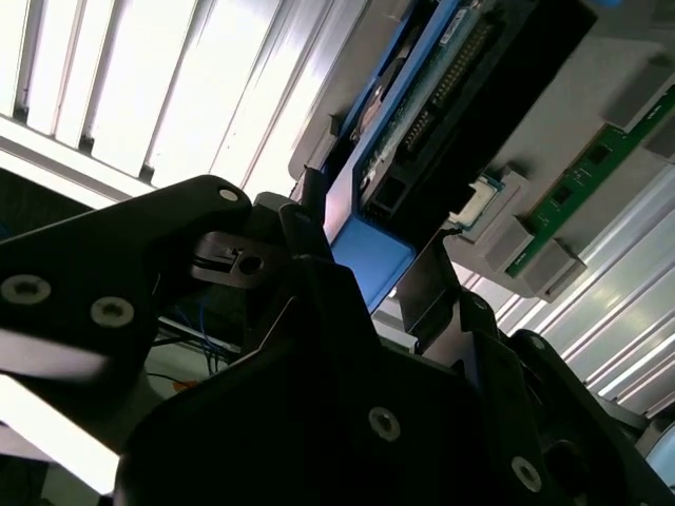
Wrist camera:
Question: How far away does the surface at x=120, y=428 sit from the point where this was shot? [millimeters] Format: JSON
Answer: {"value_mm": 60}

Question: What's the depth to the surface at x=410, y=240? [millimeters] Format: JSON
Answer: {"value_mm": 119}

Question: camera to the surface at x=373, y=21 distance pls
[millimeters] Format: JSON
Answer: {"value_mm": 221}

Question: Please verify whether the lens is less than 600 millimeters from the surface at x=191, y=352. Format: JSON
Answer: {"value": false}

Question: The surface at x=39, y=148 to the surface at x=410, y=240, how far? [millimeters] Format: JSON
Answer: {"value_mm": 265}

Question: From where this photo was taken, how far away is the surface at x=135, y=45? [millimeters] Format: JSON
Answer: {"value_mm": 234}

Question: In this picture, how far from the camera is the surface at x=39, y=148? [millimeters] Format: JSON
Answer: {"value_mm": 265}

